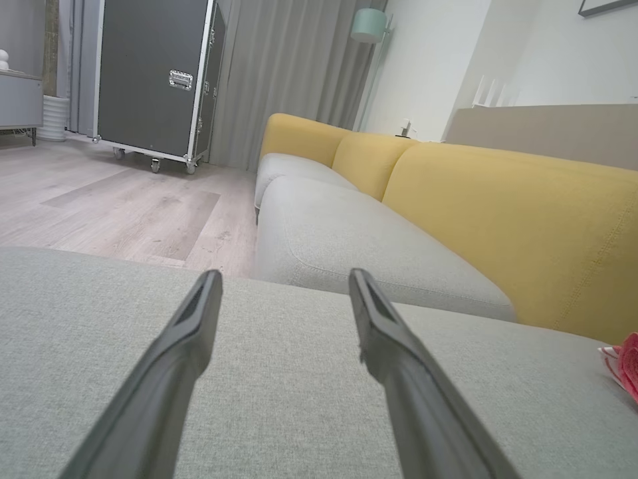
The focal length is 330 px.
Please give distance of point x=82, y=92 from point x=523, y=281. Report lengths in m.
3.861 m
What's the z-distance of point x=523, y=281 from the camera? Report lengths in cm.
82.3 cm
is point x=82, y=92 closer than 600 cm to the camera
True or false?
true
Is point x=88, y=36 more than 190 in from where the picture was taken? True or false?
false
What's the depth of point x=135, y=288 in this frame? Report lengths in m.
0.329 m
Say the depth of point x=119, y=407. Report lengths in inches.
2.2 in
